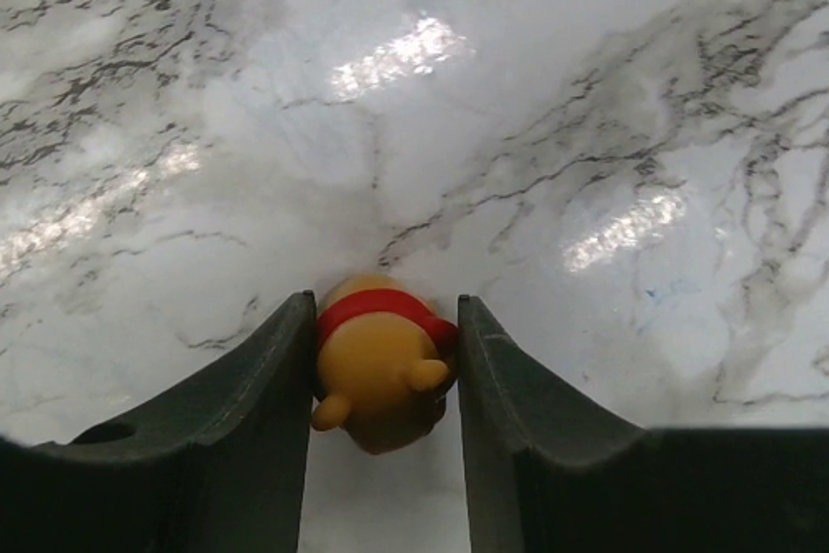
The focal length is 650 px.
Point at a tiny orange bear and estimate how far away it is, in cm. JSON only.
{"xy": [387, 348], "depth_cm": 12.1}
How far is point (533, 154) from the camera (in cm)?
16.3
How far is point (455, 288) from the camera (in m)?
0.162
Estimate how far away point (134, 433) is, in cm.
7.4
